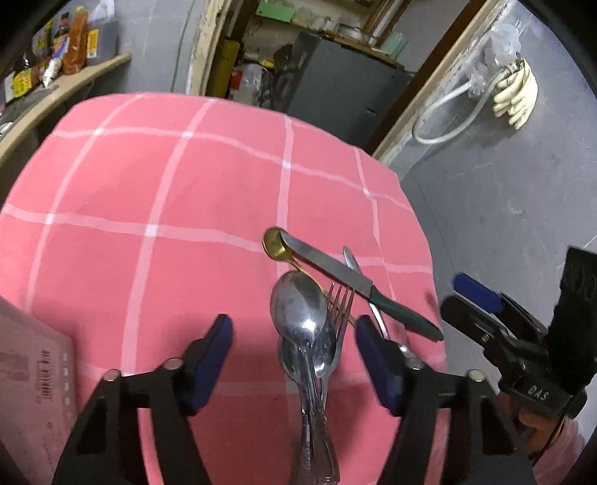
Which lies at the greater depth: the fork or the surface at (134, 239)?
fork
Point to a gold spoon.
(276, 243)
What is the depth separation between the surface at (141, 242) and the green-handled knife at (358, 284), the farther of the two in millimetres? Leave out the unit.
54
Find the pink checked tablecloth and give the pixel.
(149, 187)
